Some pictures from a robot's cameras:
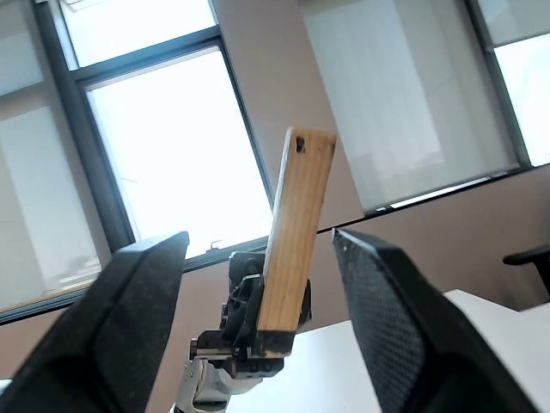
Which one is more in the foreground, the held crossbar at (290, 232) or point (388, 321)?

point (388, 321)

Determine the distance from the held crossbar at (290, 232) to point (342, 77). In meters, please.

1.66

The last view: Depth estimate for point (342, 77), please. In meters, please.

1.52

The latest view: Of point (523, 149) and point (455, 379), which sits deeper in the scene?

point (523, 149)

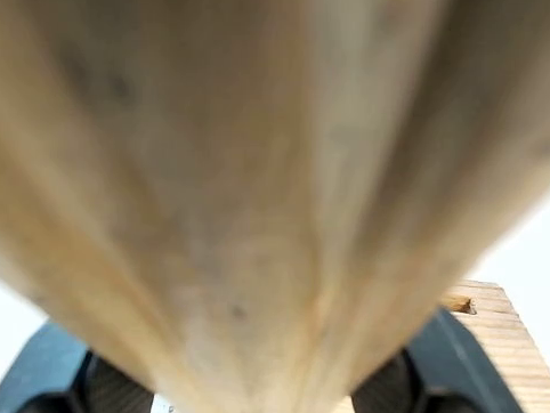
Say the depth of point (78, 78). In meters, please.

0.04

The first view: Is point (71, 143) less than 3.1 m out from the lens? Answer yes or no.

yes

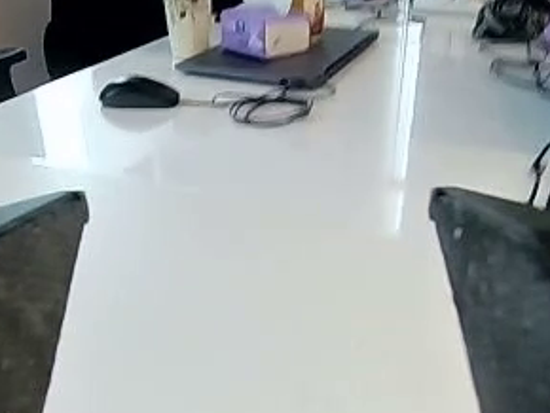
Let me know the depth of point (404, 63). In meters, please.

0.91

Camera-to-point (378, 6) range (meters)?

1.25

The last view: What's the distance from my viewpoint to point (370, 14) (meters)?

1.20

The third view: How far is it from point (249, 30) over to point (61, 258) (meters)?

0.82

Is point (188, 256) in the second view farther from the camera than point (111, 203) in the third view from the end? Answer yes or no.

no

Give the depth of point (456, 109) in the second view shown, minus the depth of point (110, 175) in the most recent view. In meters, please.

-0.53

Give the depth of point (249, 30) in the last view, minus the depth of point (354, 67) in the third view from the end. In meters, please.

-0.66

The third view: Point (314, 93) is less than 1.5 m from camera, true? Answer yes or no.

yes

